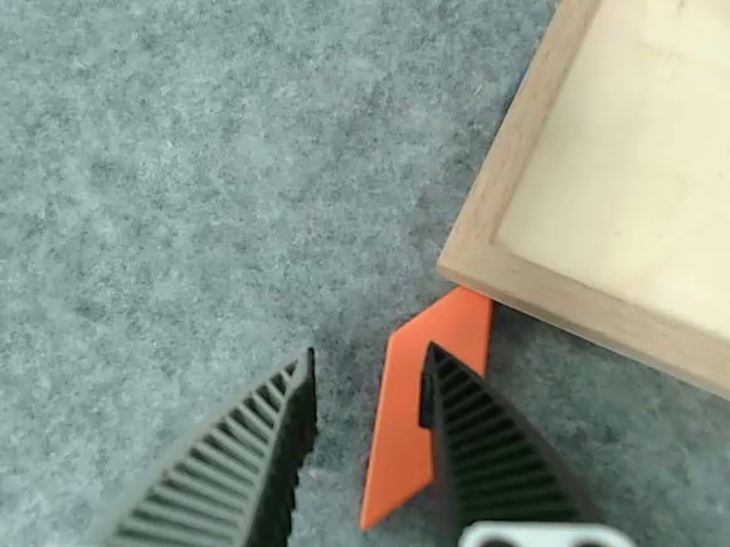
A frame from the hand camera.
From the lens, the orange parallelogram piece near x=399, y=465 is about 13.7cm away.
